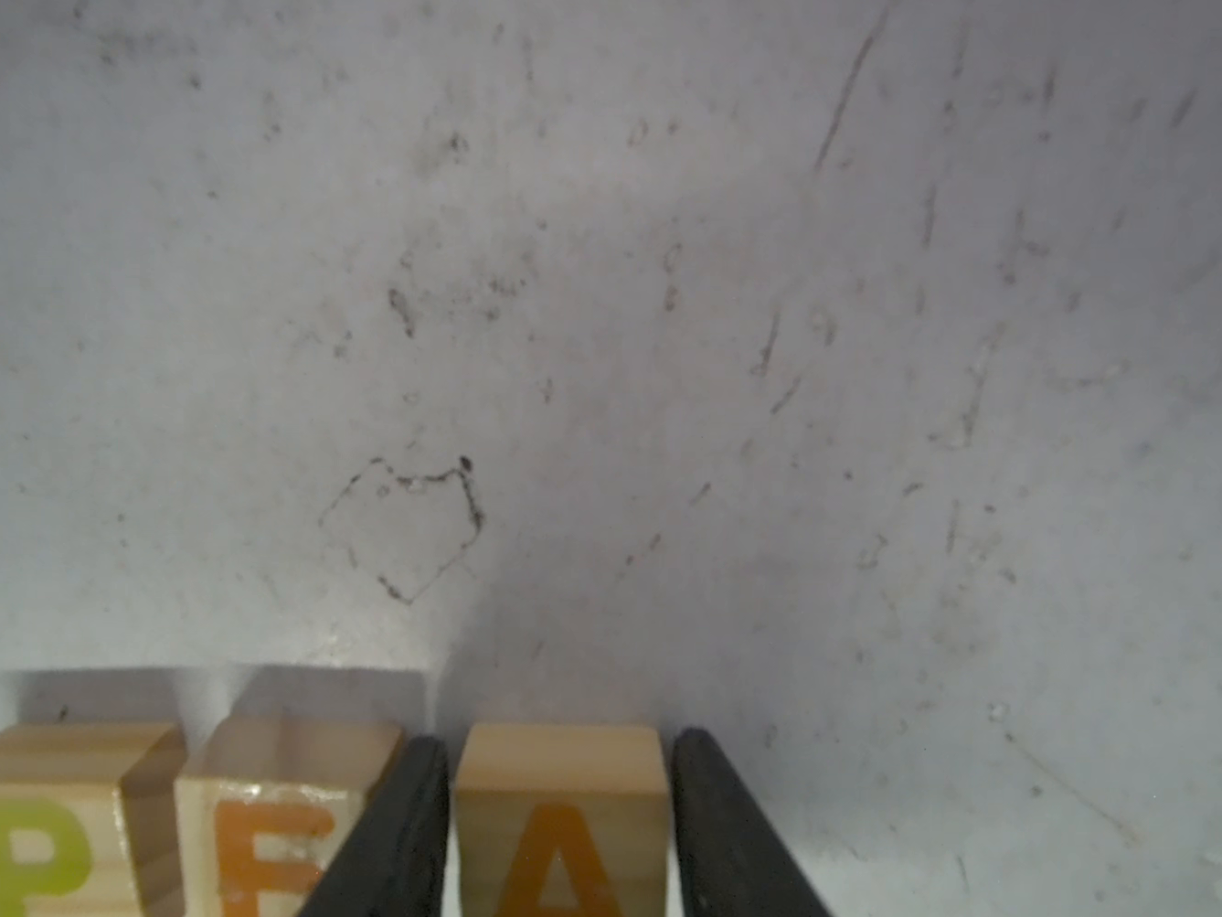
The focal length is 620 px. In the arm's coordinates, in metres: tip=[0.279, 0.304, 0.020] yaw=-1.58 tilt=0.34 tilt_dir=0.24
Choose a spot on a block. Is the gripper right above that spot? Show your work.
Block: pixel (560, 846)
Spot straight below the gripper: (557, 771)
Error right in the image ≈ 0.001 m
Error up in the image ≈ -0.003 m
Image right, in the arm's axes = (cos(yaw), sin(yaw)) = (cos(-1.58), sin(-1.58)) = (-0.009, -1.000)
Image up, in the arm's axes = (-sin(yaw), cos(yaw)) = (1.000, -0.009)
Move = error right × image right + error up × image up = 0.001 × (-0.009, -1.000) + (-0.003) × (1.000, -0.009) = (-0.003, -0.001) m
New position = tip + move = (0.279, 0.304) + (-0.003, -0.001) = (0.276, 0.303) m
Distance to move = √((-0.003)² + (-0.001)²) = 0.003 m
Lined up (within 0.02 m)? 0.003 < 0.02, so yes
